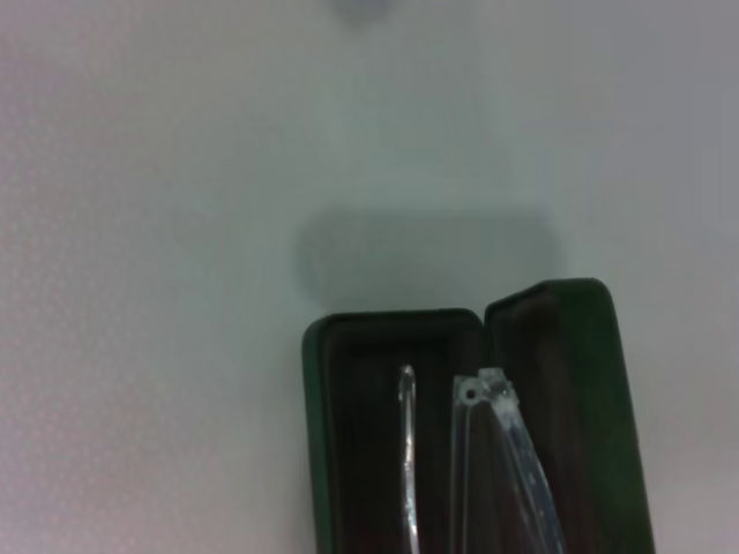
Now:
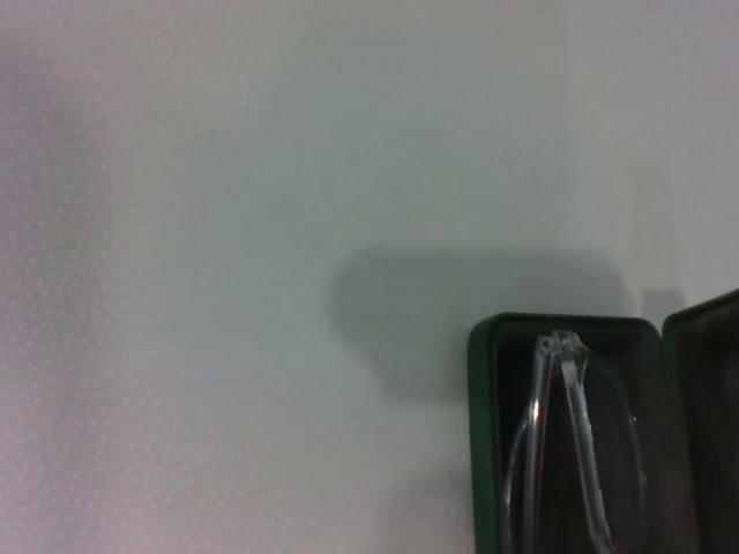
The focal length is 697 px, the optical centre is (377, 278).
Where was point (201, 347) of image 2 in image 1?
[16, 384]
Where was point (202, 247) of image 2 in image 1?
[11, 283]
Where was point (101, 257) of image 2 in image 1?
out of view
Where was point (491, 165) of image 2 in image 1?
[317, 171]
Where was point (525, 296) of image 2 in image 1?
[357, 296]
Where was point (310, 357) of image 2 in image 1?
[133, 381]
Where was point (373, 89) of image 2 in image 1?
[188, 104]
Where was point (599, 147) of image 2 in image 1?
[427, 142]
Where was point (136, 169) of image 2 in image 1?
out of view
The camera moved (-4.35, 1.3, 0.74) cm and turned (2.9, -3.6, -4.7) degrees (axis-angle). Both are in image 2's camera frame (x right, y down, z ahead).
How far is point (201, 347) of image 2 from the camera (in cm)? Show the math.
In image 1: (16, 384)
Lens distortion: small
Corrected for the turn = (16, 384) rotated by (-2.9, 3.6, 4.7) degrees = (59, 389)
Disparity in x = 59 - 201 = -142 px
Pixels from centre = 59 - 377 = -318 px
Depth = (focal length × move right - pixels from centre × move ahead) / disparity = (697 × (-4.35) - (-318) × 0.74) / (-142) = (-3031.95 - (-235.32)) / (-142) = -2796.63 / (-142) = 19.7 cm
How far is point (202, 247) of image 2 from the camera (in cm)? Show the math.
In image 1: (11, 283)
Lens distortion: small
Corrected for the turn = (11, 283) rotated by (-2.9, 3.6, 4.7) degrees = (64, 290)
Disparity in x = 64 - 202 = -138 px
Pixels from centre = 64 - 377 = -313 px
Depth = (focal length × move right - pixels from centre × move ahead) / disparity = (697 × (-4.35) - (-313) × 0.74) / (-138) = (-3031.95 - (-231.62)) / (-138) = -2800.33 / (-138) = 20.3 cm
